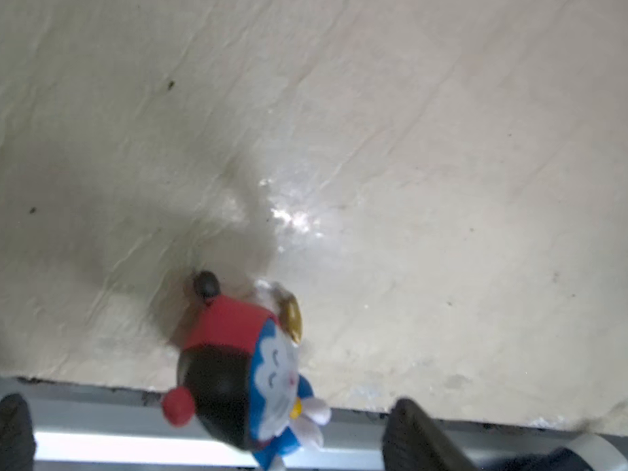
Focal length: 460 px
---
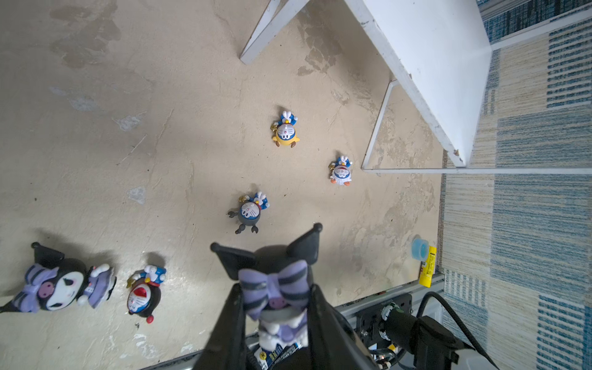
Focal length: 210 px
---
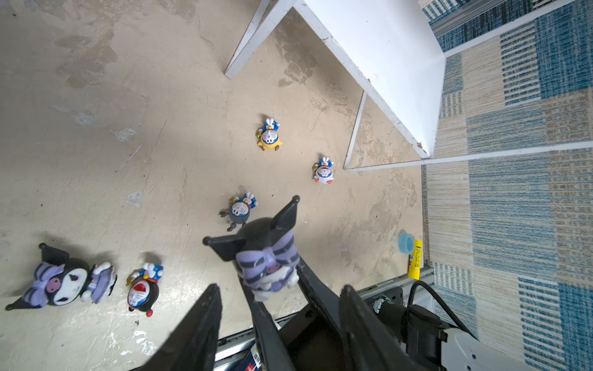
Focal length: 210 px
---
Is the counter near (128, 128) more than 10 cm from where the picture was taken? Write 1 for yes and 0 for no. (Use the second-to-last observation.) 1
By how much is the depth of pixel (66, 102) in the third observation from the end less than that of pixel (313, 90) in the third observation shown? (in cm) 32.8 cm
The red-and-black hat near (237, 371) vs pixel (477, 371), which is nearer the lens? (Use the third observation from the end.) the red-and-black hat near (237, 371)
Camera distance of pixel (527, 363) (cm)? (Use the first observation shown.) approximately 19.3 cm
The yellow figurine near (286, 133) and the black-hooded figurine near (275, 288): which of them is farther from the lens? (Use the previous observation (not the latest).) the yellow figurine
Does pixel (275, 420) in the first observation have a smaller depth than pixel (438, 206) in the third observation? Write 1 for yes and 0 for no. 1
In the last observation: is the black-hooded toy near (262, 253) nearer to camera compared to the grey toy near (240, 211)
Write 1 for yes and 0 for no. 1
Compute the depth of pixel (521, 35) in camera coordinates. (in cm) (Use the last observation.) approximately 53.8 cm
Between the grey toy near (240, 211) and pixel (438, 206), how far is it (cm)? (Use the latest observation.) approximately 67.6 cm
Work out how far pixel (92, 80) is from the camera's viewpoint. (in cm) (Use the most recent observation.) approximately 22.4 cm
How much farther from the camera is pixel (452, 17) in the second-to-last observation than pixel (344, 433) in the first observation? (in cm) 6.9 cm
